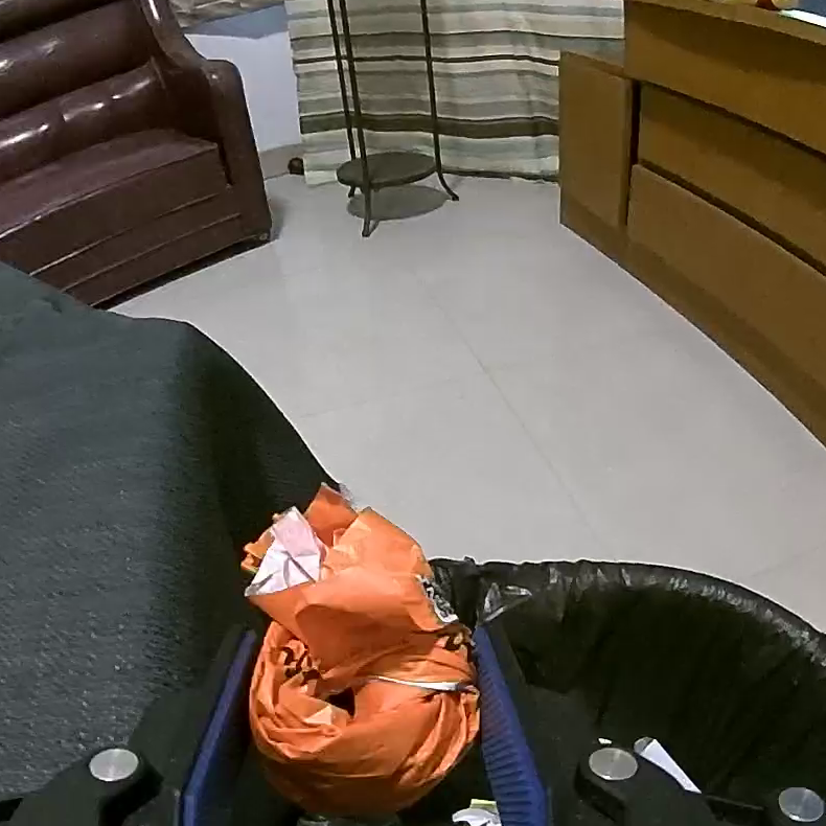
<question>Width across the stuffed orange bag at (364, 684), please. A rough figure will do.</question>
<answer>36 mm.</answer>
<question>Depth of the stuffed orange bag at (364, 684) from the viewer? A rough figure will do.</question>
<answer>102 mm.</answer>
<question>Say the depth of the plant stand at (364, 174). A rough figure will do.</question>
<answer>1565 mm.</answer>
